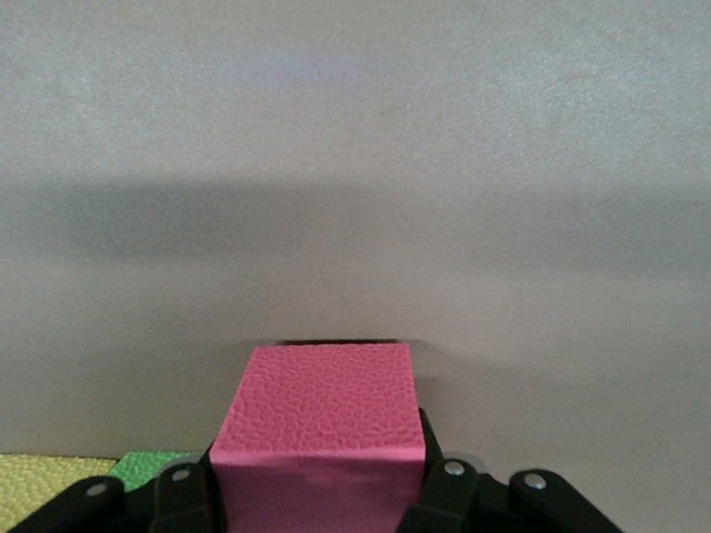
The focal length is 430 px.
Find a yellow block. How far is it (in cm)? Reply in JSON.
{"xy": [30, 478], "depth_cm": 18.6}
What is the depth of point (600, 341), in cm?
17.2
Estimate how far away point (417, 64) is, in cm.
15.1
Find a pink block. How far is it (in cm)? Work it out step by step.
Pixel: (317, 452)
Edge pixels: (217, 438), (422, 438)
Apparent size = 422 − 217 = 205 px
True size ≈ 5.8 cm
Depth = focal length × true size / apparent size = 430 × 5.8 / 205 = 12.2 cm
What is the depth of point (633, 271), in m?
0.165
